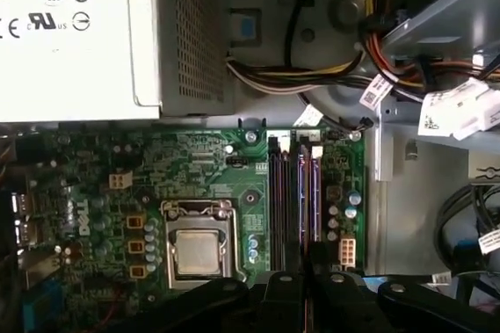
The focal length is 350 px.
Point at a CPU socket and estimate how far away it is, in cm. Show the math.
Location: (201, 227)
Opposite edges: (167, 246), (237, 238)
Size in the image = √((237 − 167)² + (246 − 238)²) = 70 px
Actual size ≈ 5.0 cm
Distance = focal length × actual size / size in the image = 350 × 5.0 / 70 = 25.0 cm
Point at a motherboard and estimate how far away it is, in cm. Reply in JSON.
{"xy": [134, 218], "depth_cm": 24.4}
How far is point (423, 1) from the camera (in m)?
0.141
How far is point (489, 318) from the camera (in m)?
0.088
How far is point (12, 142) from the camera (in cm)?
21.6
